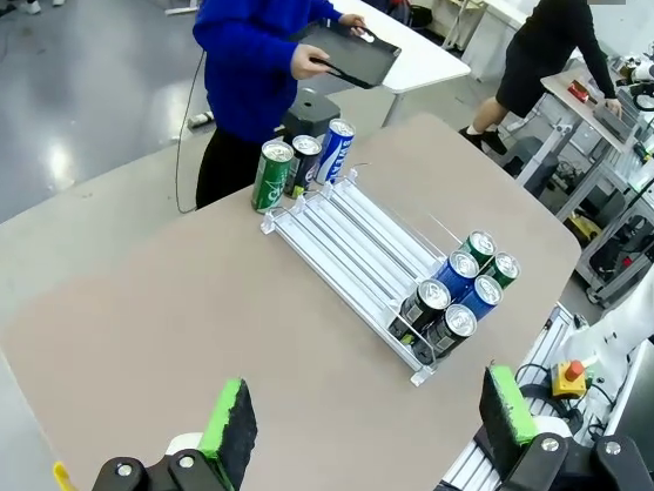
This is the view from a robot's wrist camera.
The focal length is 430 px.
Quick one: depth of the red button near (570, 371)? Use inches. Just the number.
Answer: 32.1
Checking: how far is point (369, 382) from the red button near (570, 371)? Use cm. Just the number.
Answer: 52.1
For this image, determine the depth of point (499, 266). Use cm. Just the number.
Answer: 64.9
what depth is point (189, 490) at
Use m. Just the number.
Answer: 0.088
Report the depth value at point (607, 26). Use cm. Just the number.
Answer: 302.3
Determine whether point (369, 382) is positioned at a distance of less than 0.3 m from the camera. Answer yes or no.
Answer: no
